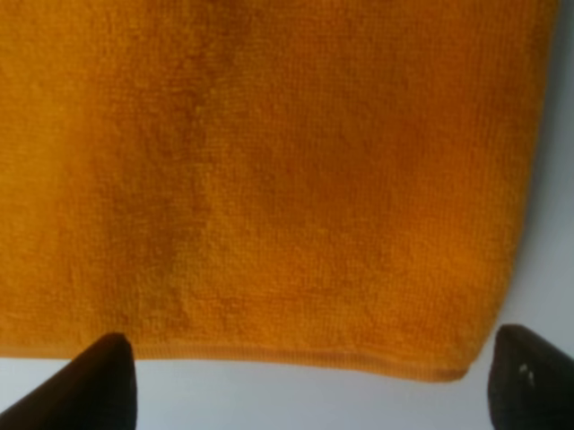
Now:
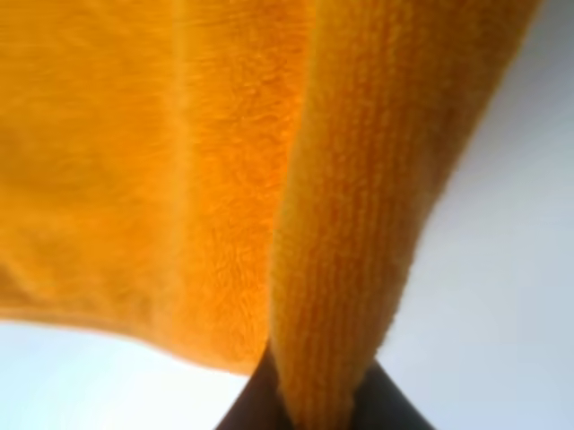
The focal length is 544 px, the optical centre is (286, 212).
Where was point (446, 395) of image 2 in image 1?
out of view
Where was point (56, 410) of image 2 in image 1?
out of view
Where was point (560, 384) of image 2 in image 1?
out of view
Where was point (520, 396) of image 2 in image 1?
out of view
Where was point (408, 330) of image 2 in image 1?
[163, 392]
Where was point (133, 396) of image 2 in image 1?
out of view
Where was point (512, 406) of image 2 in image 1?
out of view
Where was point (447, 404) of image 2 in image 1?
out of view
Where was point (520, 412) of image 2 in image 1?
out of view
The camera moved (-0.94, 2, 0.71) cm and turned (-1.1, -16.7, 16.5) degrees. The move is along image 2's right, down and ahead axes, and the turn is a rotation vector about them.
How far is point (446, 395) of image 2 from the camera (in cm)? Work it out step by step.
Same point in image 1: out of view, so can't triangulate
Estimated depth ≈ 18.9 cm
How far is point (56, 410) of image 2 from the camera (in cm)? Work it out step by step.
Same point in image 1: out of view, so can't triangulate
Estimated depth ≈ 24.5 cm
